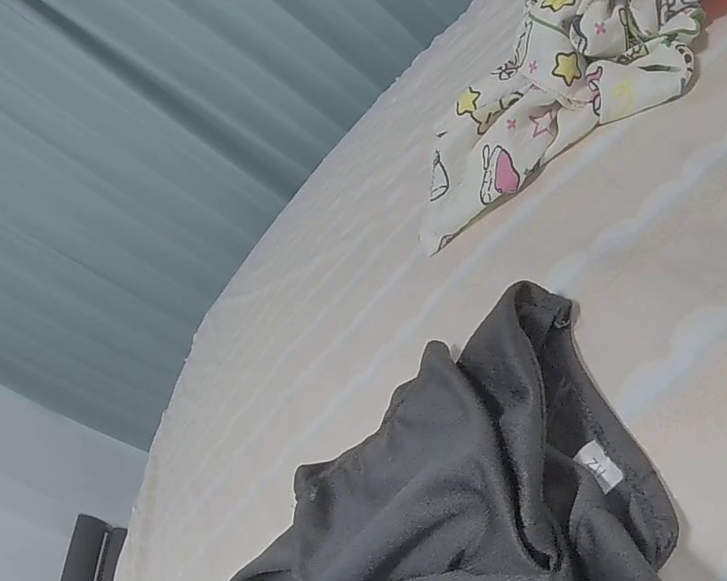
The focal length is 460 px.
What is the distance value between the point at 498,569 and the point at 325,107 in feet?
5.29

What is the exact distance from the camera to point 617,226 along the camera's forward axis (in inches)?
7.84

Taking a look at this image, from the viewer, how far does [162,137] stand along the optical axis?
1643 millimetres

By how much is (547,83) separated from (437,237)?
0.432 feet

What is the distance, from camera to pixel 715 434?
10.7 centimetres

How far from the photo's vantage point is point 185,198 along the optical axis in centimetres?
176.4

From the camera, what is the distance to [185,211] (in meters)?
1.80

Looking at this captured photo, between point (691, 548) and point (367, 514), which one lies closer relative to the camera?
point (691, 548)

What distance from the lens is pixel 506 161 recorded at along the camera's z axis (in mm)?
291

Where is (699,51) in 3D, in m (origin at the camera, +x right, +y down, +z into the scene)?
(0.191, -0.161, 0.225)

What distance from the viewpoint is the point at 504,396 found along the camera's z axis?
0.18 m

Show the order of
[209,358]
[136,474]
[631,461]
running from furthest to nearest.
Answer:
[136,474], [209,358], [631,461]

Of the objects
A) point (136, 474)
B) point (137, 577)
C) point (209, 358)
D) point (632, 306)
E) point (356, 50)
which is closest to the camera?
point (632, 306)

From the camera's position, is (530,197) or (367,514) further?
(530,197)

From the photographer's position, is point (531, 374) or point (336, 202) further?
point (336, 202)

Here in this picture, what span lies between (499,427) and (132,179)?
6.128ft

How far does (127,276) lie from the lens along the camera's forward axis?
6.401 feet

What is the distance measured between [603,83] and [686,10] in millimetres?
81

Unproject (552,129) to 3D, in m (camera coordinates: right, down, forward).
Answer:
(0.115, -0.109, 0.281)

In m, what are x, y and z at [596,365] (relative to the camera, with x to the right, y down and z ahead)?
(0.091, 0.028, 0.164)

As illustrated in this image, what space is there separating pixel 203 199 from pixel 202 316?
0.53m

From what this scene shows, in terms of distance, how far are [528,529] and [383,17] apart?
158.5 centimetres

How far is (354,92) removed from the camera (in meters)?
1.54
